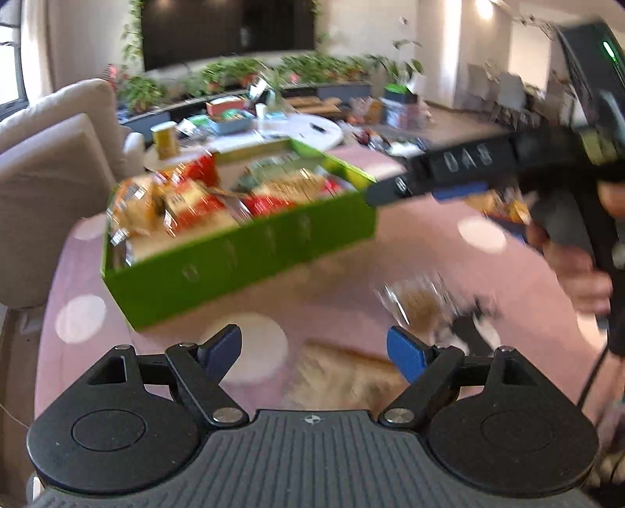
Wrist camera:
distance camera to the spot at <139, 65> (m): 1.62
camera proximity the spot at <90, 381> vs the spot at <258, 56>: spot at <90, 381>
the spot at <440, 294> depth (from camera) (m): 0.23
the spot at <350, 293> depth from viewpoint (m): 0.26
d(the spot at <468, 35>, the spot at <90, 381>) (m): 4.93
